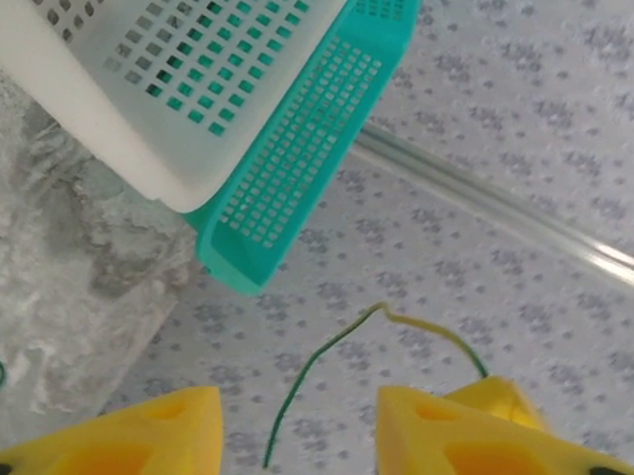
Q: How much distance lies between the point at (484,447) and the point at (451,302), point to point?
(1) 71 centimeters
(2) 50 centimeters
(3) 101 centimeters
A: 1
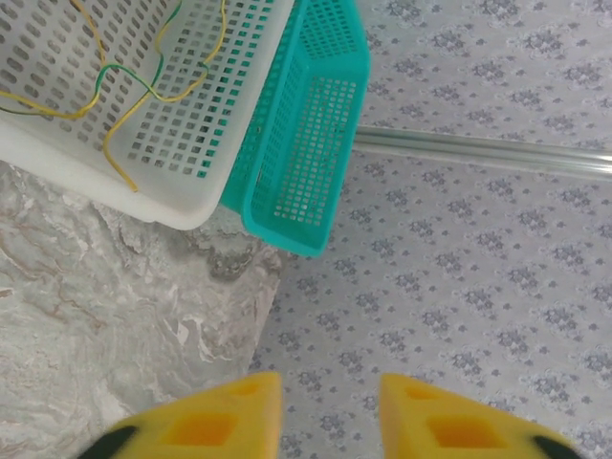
Q: How much distance lies between the point at (175,84) and the point at (433,80), point to point?
(1) 51 centimeters
(2) 25 centimeters
A: 1
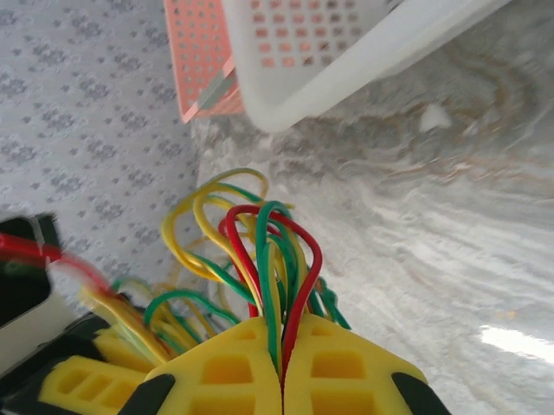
Q: How much distance lies between the point at (125,239) and the point at (410,78), point to point?
(1) 61 centimeters
(2) 37 centimeters
A: 1
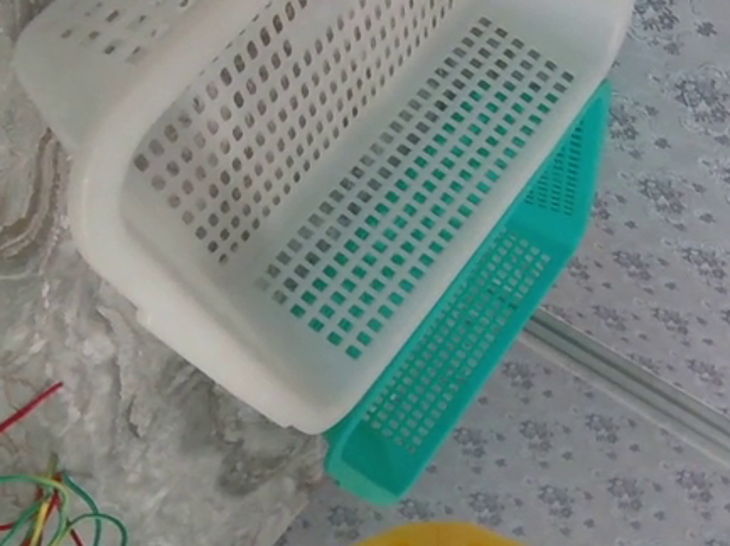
Q: How much distance lies between the point at (159,267) and the point at (152,230), point to point?
(1) 14 centimeters
(2) 53 centimeters
(3) 28 centimeters
A: 1
